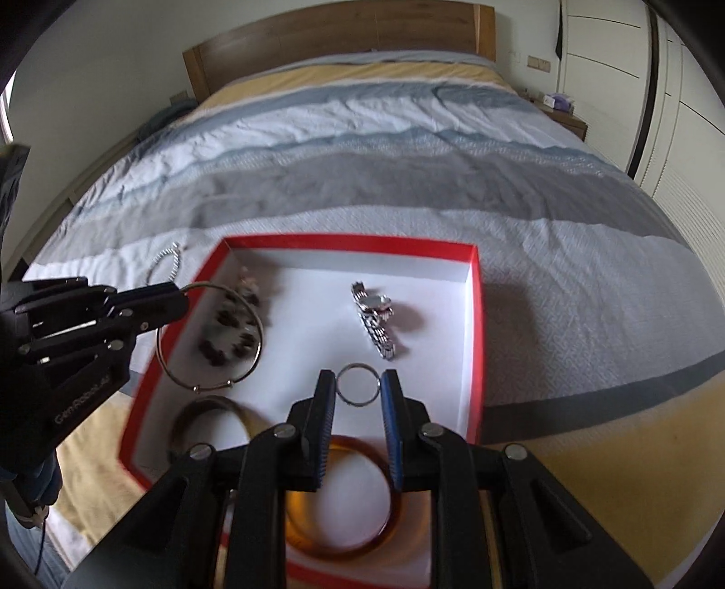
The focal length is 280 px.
Say the depth of point 316,141. (in cm)
Answer: 41.1 cm.
Range to point 498,256? (in cm)
Answer: 20.9 cm.
Could you check if point 401,306 is closer to the camera than 10 cm? Reply YES or NO.
Answer: NO.
